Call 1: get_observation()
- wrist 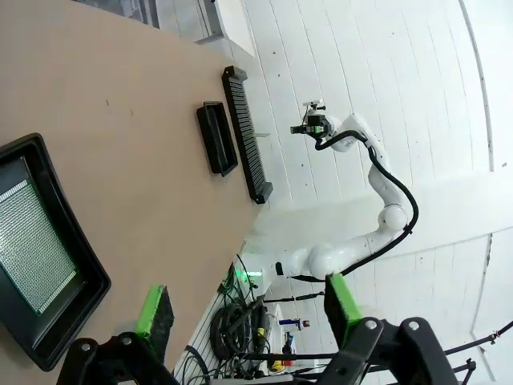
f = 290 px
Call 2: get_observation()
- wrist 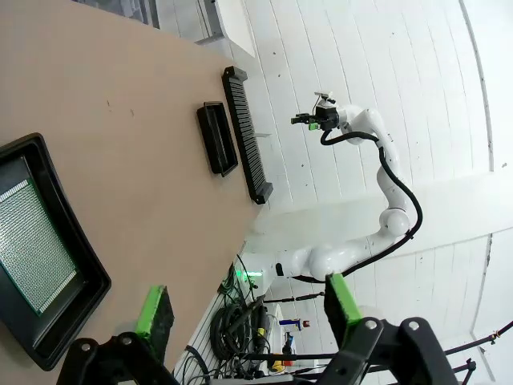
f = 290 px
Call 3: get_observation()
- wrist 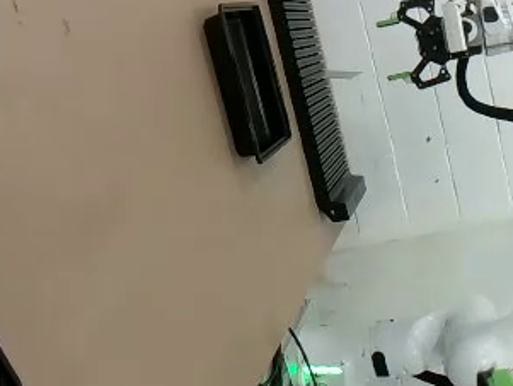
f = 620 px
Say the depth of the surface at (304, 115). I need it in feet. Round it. 3
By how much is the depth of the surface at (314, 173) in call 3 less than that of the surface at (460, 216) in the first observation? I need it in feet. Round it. 3
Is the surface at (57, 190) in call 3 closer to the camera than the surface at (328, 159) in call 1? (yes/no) yes
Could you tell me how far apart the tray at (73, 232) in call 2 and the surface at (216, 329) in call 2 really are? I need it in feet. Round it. 2
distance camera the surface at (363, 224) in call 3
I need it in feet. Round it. 7
